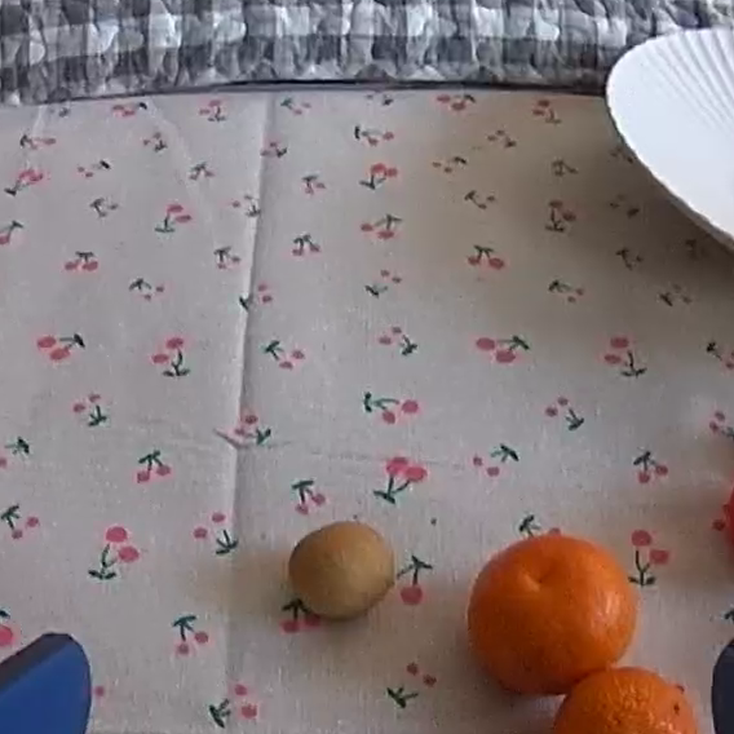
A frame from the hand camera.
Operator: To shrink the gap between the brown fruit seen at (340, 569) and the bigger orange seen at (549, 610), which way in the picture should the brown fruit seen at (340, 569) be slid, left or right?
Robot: Right.
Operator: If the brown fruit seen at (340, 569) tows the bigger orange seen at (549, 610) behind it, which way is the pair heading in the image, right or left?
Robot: Left.
